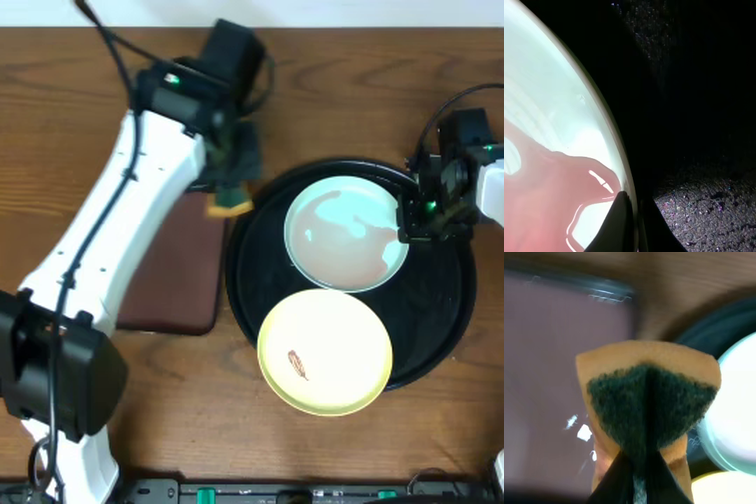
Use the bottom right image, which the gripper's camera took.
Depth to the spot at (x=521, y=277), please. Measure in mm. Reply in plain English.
From the viewpoint of this photo, the spot at (x=521, y=277) is 235 mm away.

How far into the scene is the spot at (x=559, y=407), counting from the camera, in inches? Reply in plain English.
The camera sees the spot at (x=559, y=407) at a depth of 10.5 in.

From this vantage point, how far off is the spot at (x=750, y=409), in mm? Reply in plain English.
The spot at (x=750, y=409) has a depth from the camera of 268 mm.

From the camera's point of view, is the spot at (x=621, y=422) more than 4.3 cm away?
Yes

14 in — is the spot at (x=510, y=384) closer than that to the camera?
Yes

